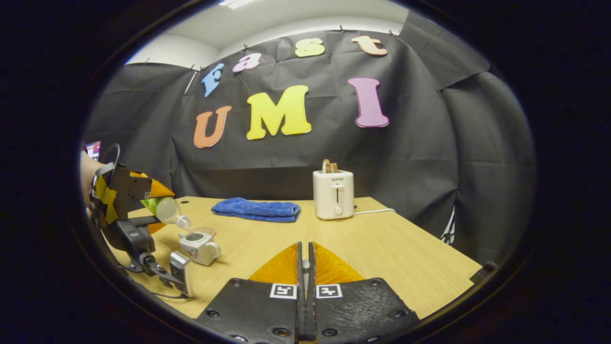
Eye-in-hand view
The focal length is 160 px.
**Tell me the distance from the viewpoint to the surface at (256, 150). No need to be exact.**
75 centimetres

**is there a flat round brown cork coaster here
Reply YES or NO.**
NO

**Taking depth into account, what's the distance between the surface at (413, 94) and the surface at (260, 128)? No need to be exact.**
83 centimetres

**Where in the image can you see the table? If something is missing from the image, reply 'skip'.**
(405, 248)

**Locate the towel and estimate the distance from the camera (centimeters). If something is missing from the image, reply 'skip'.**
(256, 210), 50 centimetres

